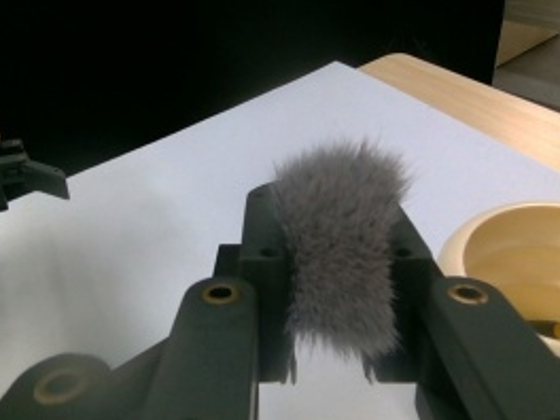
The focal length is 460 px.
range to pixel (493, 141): 43.0 centimetres
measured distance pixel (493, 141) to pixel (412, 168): 8.1 centimetres
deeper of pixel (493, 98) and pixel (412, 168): pixel (493, 98)
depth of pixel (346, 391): 28.3 centimetres
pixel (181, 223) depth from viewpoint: 44.5 centimetres
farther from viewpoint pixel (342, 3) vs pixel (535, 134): pixel (342, 3)
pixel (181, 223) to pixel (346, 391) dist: 23.2 centimetres
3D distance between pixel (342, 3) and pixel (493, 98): 52.5 centimetres
